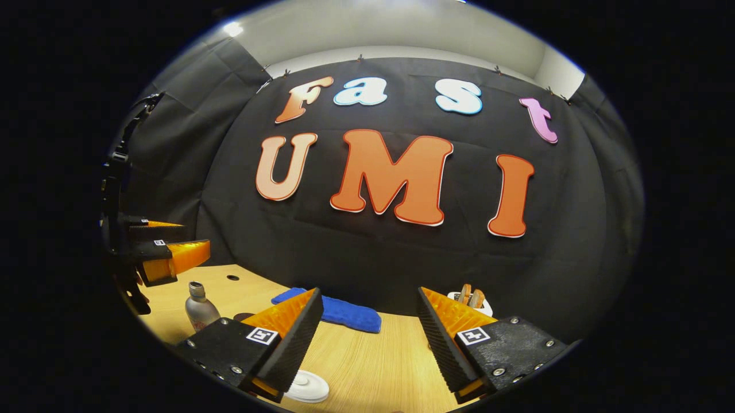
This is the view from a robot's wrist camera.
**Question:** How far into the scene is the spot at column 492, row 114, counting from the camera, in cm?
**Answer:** 47.5 centimeters

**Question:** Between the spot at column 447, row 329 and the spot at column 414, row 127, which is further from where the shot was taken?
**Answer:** The spot at column 414, row 127

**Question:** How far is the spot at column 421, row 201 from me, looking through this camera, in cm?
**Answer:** 51.6 centimeters

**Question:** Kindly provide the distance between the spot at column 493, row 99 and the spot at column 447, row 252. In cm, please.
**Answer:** 71.3 centimeters

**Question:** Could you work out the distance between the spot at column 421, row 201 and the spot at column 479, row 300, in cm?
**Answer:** 35.9 centimeters

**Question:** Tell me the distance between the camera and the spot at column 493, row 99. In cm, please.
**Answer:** 47.6 centimeters

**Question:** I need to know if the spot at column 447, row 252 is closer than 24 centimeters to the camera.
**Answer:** No

